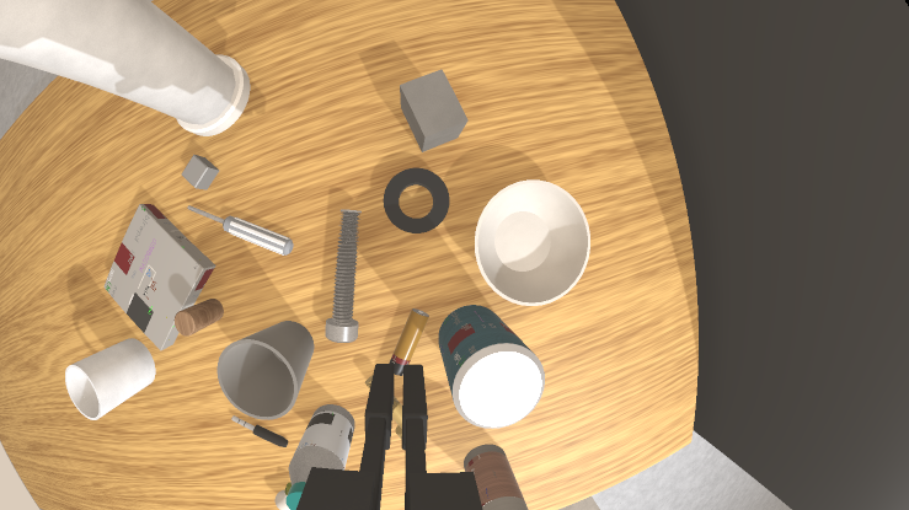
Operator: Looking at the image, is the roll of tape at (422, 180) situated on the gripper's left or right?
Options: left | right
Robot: right
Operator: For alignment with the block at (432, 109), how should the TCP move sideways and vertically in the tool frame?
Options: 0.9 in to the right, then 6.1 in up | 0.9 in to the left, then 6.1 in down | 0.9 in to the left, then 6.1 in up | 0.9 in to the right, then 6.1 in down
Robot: 0.9 in to the right, then 6.1 in up
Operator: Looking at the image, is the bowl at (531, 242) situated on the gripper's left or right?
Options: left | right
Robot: right
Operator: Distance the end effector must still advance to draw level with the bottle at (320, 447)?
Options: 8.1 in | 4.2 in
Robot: 4.2 in
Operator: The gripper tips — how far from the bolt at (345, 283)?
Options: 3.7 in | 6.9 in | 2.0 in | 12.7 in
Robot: 6.9 in
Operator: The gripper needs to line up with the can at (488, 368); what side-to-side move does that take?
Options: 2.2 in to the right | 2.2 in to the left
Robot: 2.2 in to the right
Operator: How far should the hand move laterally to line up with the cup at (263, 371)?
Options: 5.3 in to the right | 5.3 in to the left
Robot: 5.3 in to the left
